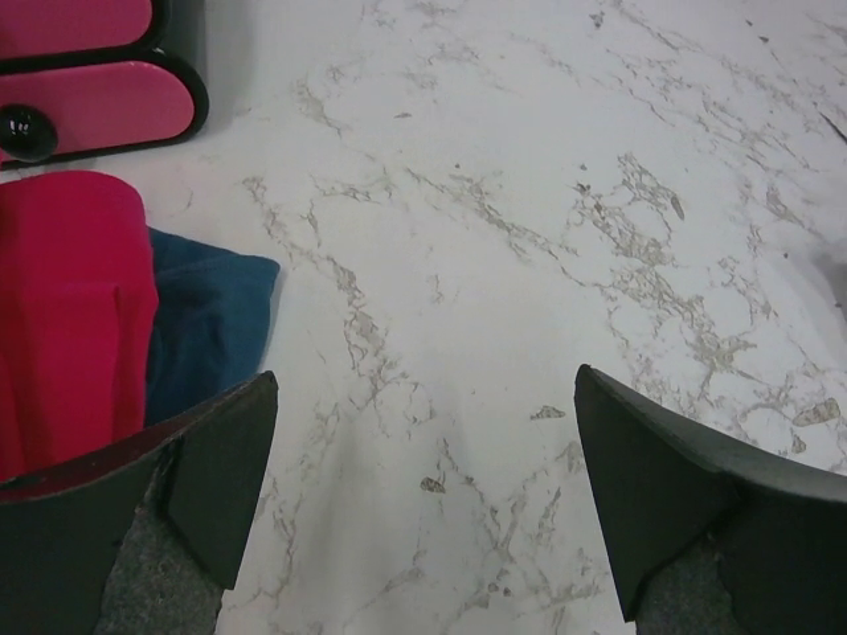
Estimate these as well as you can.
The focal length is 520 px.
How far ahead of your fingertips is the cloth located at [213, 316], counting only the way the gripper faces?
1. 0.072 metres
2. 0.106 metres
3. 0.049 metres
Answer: 1
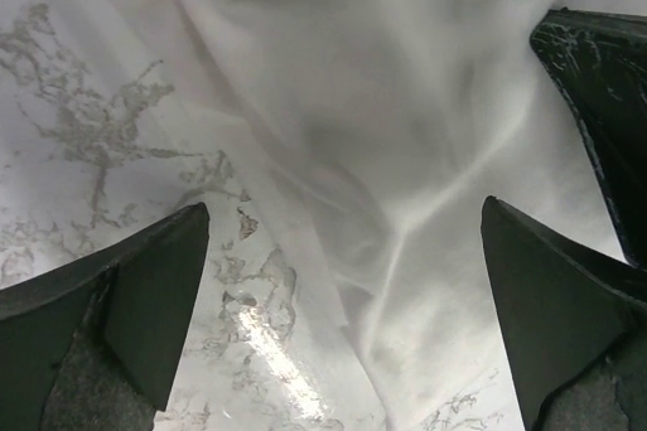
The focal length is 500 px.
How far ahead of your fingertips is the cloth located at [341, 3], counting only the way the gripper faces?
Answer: 0.021 metres.
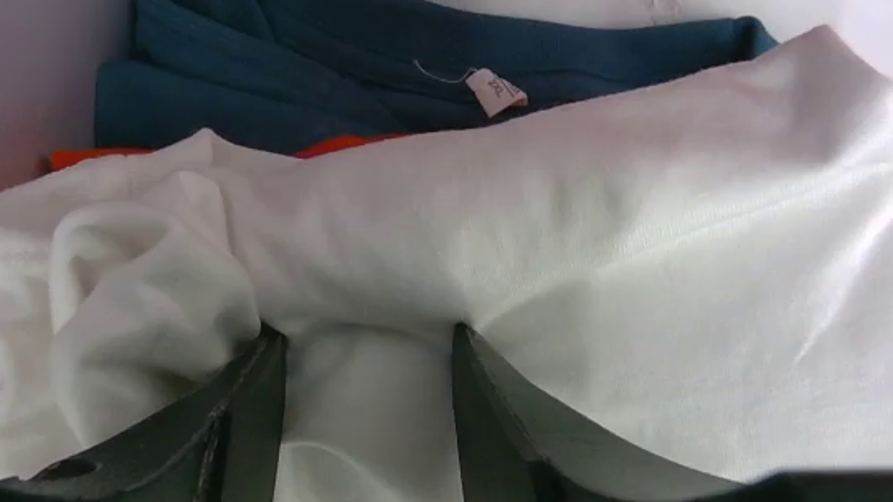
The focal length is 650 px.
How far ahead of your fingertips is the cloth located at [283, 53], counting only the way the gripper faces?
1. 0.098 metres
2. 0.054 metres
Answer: 1
